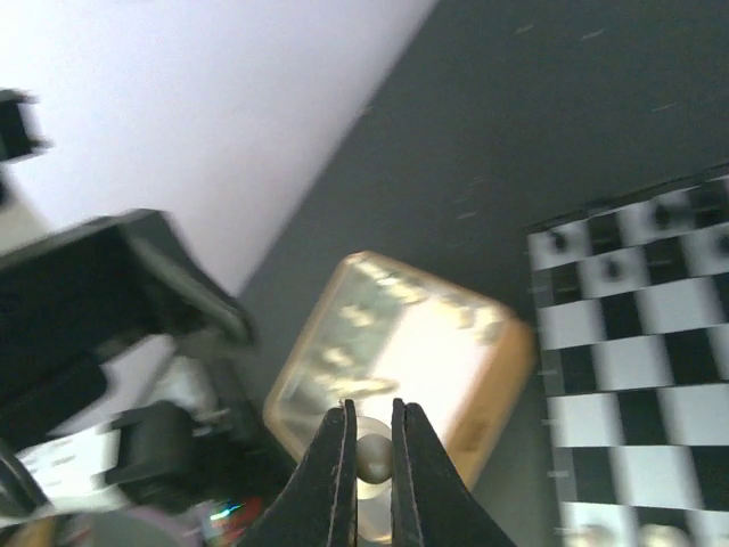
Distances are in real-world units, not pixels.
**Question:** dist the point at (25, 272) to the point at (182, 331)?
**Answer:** ~6.1 cm.

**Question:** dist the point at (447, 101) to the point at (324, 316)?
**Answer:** ~29.0 cm.

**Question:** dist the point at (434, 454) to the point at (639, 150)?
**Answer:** ~36.1 cm.

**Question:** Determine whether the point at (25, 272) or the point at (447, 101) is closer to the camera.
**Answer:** The point at (25, 272).

